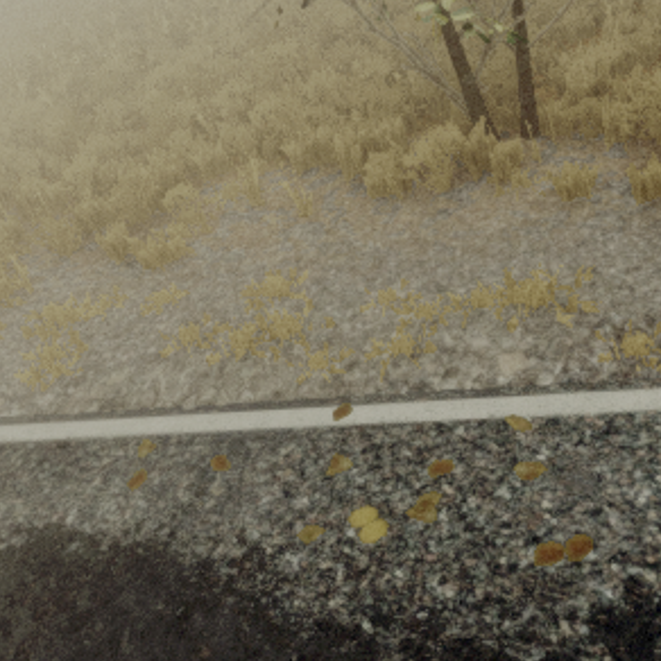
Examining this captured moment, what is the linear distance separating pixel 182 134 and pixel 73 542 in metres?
5.46

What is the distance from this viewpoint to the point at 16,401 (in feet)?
18.6

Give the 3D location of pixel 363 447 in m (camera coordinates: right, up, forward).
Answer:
(0.17, -0.64, 4.20)

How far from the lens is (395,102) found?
23.4 feet

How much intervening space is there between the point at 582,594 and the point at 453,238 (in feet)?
10.1

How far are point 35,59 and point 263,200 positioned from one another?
7149 millimetres

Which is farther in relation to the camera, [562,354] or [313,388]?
[313,388]

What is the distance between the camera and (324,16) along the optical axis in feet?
31.8

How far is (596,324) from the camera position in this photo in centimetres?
462

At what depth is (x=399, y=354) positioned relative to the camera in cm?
490

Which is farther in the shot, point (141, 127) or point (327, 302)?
point (141, 127)

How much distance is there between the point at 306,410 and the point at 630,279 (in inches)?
90.3

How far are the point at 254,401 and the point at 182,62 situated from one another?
6673 mm

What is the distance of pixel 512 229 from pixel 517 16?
1.83 m

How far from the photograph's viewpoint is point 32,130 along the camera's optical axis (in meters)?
10.2

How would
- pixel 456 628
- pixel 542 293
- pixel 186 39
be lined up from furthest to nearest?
pixel 186 39, pixel 542 293, pixel 456 628

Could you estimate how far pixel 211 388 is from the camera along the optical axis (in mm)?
5144

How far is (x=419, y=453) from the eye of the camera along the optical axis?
4057mm

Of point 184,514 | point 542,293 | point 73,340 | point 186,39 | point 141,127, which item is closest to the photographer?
point 184,514

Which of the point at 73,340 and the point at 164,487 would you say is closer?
the point at 164,487

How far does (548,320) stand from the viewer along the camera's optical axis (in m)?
4.77

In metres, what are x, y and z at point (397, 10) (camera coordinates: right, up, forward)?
(0.88, 4.34, 9.46)

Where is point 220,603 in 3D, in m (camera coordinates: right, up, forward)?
(-0.55, -1.32, 3.67)
